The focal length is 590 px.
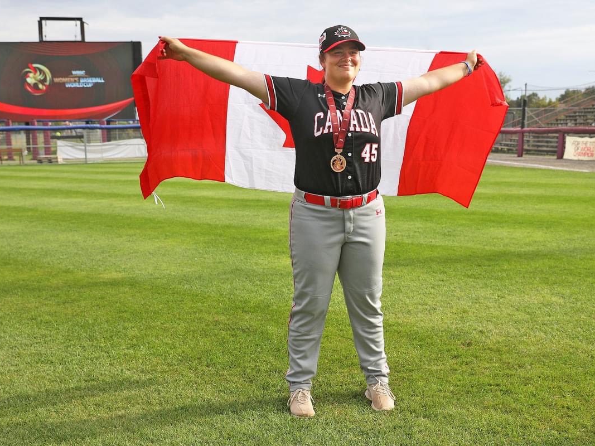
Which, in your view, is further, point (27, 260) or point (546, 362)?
point (27, 260)

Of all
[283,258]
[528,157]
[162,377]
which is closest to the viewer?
[162,377]

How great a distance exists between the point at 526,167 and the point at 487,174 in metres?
4.21

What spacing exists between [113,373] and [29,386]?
1.62 feet

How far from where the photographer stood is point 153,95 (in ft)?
14.7

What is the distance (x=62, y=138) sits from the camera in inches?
1876

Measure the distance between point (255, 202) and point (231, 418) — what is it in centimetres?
945

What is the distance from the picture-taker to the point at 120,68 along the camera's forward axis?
3562 centimetres

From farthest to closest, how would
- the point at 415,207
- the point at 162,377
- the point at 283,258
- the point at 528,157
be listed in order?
the point at 528,157 > the point at 415,207 > the point at 283,258 > the point at 162,377

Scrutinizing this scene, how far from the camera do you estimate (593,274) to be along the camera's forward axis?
6.12m

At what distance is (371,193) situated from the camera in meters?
3.27

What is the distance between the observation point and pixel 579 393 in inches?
137

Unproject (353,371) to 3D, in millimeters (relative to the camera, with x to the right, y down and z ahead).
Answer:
(366, 970, 3880)

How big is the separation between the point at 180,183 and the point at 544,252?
12025 millimetres

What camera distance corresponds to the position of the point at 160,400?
11.5 feet

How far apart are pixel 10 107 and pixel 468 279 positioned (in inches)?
1395

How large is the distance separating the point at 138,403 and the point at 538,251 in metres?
5.46

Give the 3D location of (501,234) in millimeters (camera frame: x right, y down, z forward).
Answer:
(2899, 170, 8367)

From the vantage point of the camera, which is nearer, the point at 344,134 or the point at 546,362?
the point at 344,134

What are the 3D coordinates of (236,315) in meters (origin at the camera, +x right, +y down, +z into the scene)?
(-0.52, 0.78, 5.05)

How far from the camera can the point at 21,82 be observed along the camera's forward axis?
35.2 metres

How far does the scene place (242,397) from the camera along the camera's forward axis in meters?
3.52

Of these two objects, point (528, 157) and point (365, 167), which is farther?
point (528, 157)
